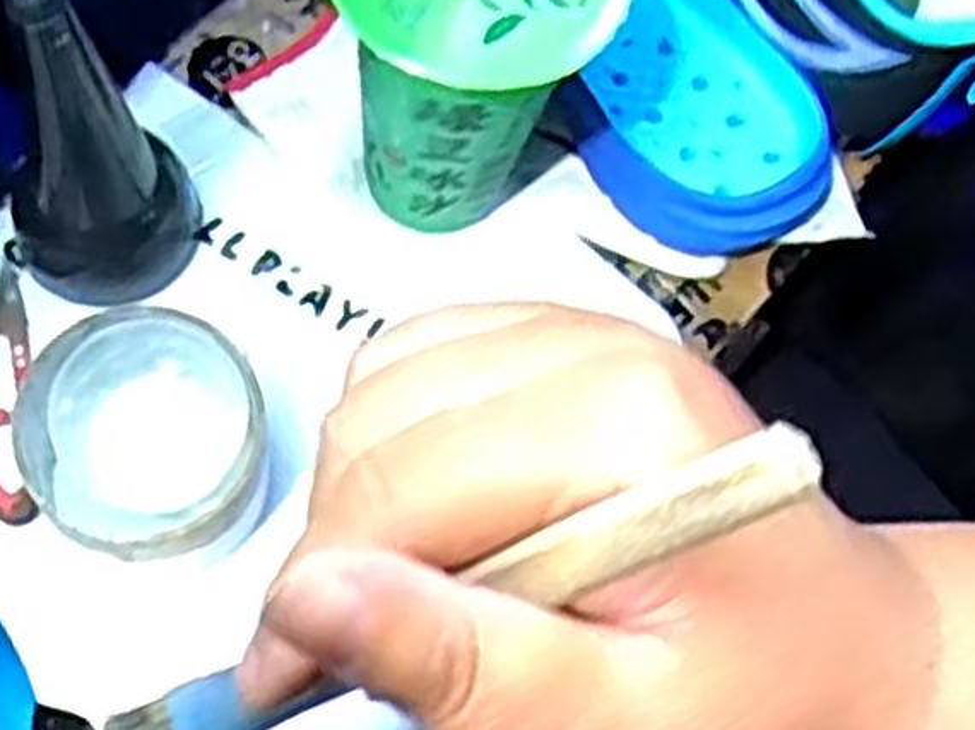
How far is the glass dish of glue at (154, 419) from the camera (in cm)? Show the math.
Edges: (139, 306), (139, 560)
Actual size ≈ 8.8 cm
Apparent size = 560 − 306 = 254 px
Focal length ≈ 1310 px
Depth = focal length × actual size ÷ apparent size = 1310 × 8.8 ÷ 254 = 45.4 cm
